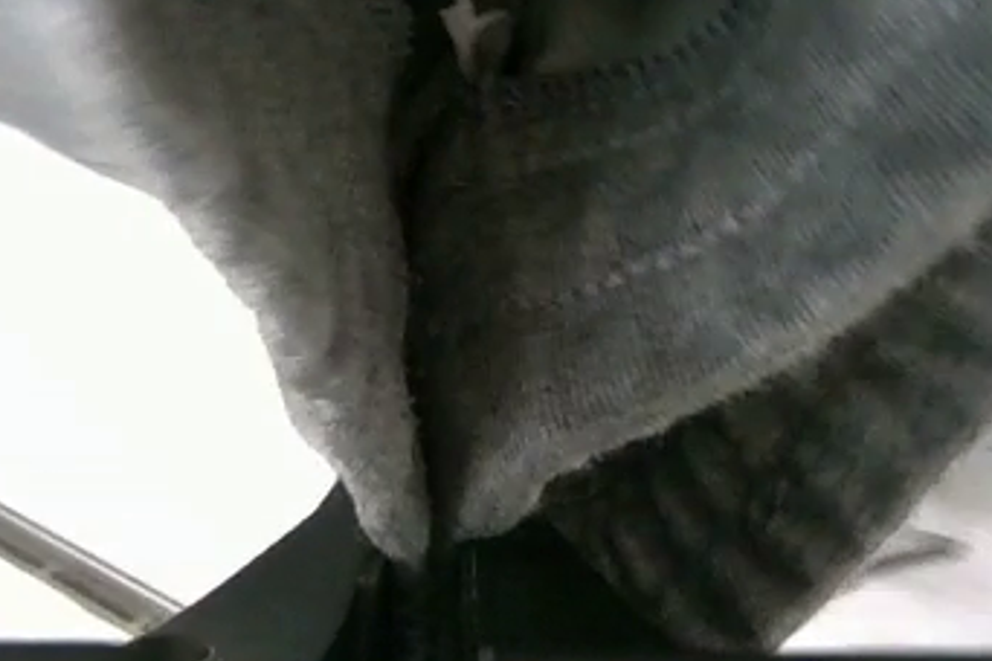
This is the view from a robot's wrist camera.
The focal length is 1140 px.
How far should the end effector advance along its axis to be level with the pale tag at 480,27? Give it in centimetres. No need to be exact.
6 cm
